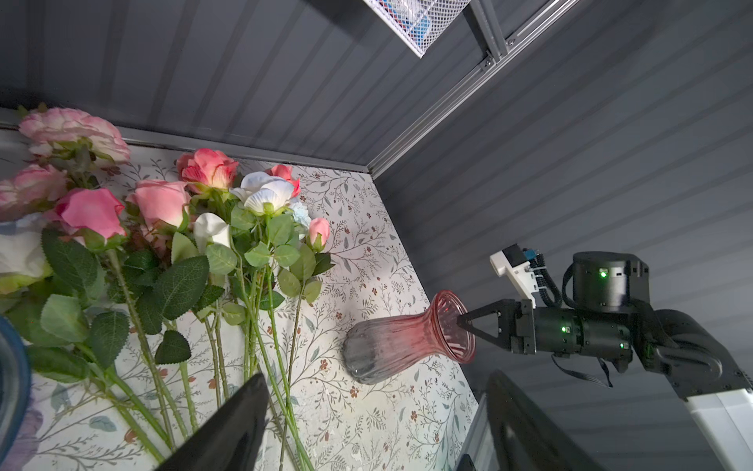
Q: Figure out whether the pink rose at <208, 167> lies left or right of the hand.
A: left
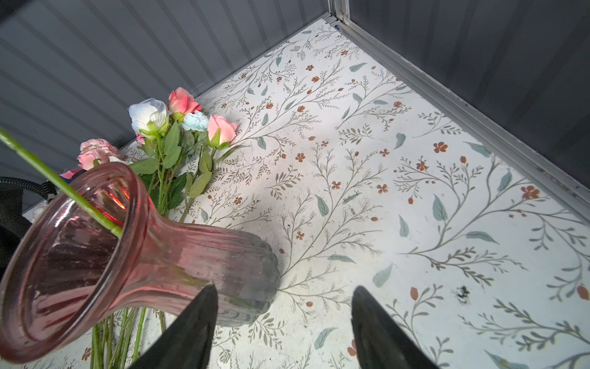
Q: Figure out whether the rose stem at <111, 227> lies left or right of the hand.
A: left
